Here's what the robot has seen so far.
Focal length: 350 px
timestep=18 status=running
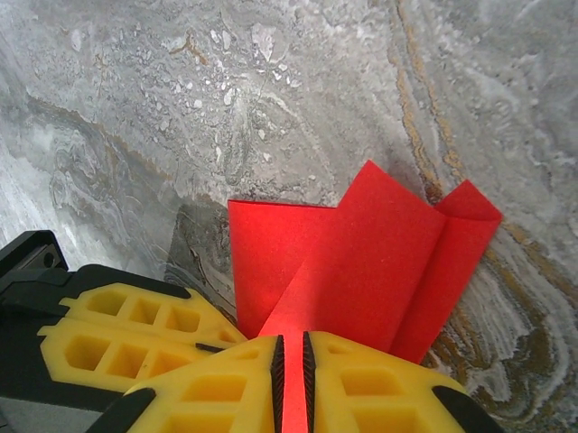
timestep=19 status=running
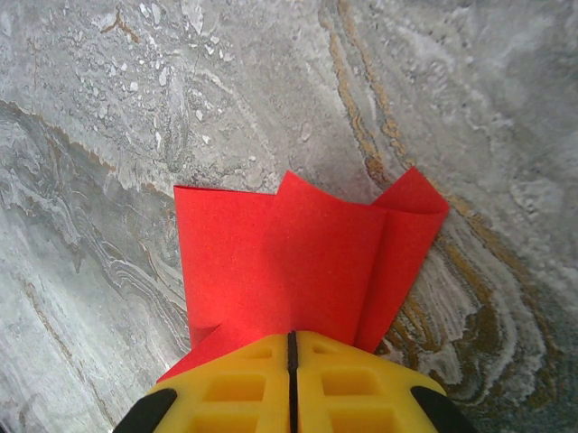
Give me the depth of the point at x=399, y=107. about 0.067 metres
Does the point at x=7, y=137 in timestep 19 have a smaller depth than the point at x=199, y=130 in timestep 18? nope
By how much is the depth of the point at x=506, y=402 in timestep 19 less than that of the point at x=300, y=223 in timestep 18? 0.034 metres
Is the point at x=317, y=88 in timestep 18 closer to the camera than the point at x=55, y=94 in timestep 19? yep
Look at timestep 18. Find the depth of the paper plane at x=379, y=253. about 0.082 metres
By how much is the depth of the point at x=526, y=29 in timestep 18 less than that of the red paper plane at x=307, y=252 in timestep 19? 0.021 metres
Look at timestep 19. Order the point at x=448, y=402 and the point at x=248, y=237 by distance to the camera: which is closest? the point at x=448, y=402
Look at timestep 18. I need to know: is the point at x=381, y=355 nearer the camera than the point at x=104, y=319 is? yep
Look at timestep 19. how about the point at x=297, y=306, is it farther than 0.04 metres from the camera yep
